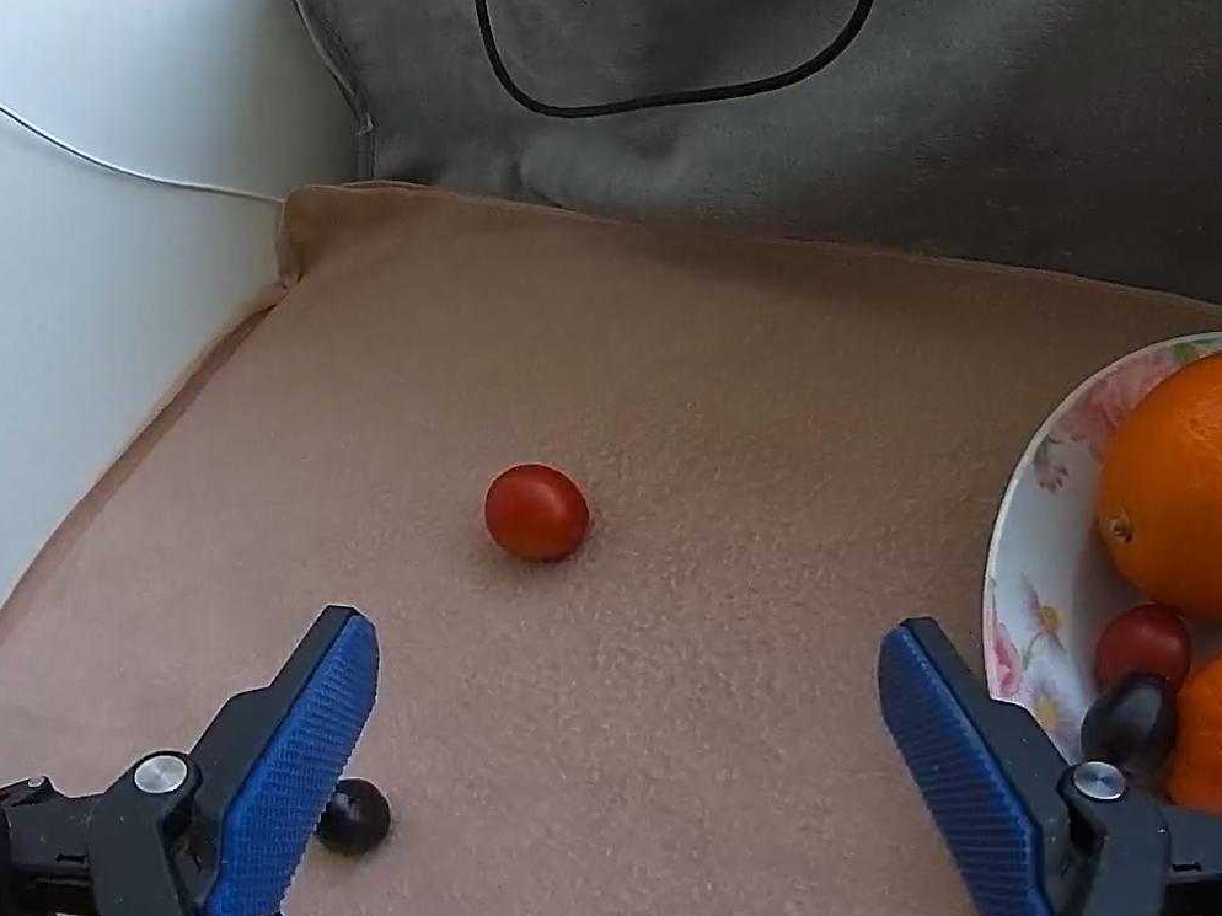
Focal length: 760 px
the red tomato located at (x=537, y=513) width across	3.4 cm
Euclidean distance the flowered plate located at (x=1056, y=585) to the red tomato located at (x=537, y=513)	15.0 cm
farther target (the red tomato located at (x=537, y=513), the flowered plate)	the red tomato
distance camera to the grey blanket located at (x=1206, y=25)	12.9 cm
